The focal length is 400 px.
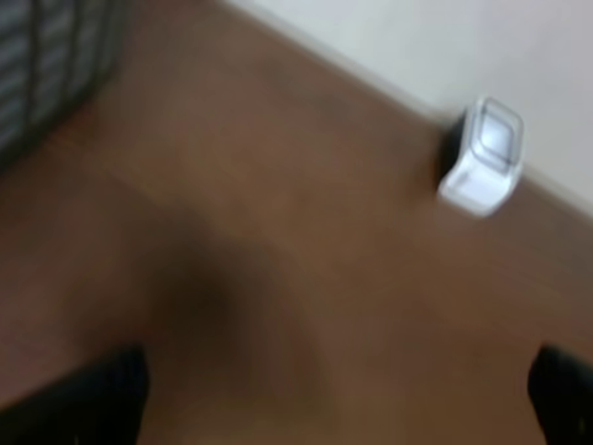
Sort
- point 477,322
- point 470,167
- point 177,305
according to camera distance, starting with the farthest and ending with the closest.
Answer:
1. point 470,167
2. point 477,322
3. point 177,305

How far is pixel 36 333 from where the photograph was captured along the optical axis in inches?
10.15

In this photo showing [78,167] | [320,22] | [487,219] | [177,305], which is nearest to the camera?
[177,305]

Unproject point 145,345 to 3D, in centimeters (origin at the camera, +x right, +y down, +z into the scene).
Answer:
(-10.0, 8.2, 27.7)

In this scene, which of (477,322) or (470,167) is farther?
(470,167)

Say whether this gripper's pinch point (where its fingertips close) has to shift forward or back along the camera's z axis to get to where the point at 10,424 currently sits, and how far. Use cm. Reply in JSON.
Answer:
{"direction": "back", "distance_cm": 3.3}

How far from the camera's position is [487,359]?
389mm

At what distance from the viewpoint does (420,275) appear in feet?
1.353

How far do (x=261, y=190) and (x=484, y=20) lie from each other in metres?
0.383

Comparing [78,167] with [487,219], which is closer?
[78,167]

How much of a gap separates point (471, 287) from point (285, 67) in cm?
34.7

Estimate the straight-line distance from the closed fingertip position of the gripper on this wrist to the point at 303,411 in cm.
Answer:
22.4

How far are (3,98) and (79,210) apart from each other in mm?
93

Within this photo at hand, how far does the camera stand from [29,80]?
0.250 m

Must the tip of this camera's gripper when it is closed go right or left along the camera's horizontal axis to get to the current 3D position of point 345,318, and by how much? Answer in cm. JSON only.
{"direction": "right", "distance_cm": 3.5}

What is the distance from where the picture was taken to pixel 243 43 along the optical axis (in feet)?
1.625

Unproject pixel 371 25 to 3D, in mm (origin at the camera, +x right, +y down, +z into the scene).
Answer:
(103, -271, 542)

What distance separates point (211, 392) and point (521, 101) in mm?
576

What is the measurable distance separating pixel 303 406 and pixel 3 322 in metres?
0.198

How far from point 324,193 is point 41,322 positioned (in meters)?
0.260

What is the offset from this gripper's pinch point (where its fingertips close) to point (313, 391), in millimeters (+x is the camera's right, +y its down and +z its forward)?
(5, 94, 209)

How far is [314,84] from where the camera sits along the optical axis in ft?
1.679

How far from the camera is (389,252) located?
1.352 feet

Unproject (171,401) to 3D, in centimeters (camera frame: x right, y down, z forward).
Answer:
(-8.0, 11.5, 26.5)

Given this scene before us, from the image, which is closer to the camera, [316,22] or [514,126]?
[514,126]

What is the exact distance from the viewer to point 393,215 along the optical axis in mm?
444

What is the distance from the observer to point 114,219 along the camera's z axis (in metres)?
0.315
